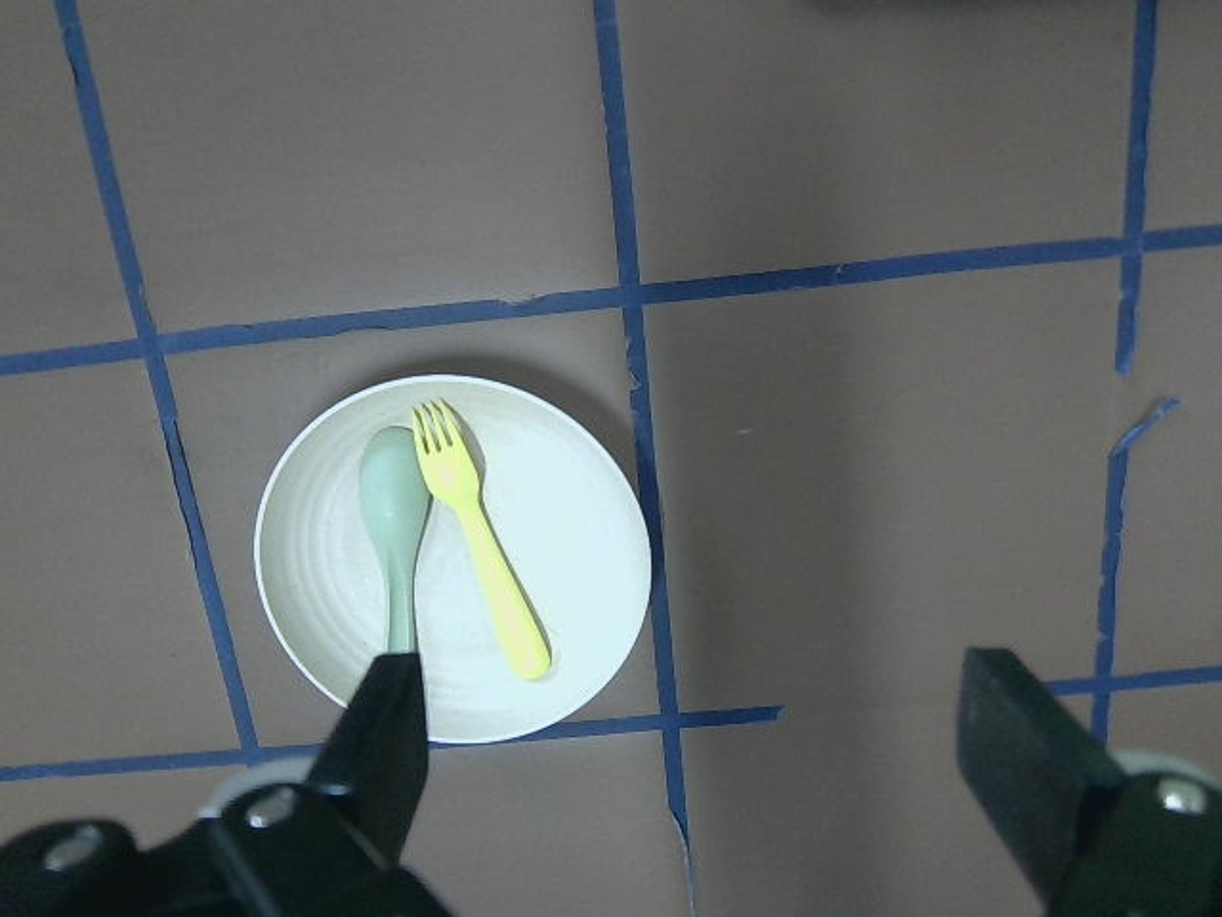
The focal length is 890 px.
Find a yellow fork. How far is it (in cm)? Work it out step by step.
Location: (480, 554)
Edges: (424, 406), (536, 680)
Apparent span = √((536 − 424)² + (680 − 406)²) = 296 px
True span ≈ 15.7 cm
Distance = focal length × true span / apparent span = 890 × 15.7 / 296 = 47.2 cm
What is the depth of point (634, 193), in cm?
42.1
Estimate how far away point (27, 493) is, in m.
0.468
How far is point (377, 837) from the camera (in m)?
0.115
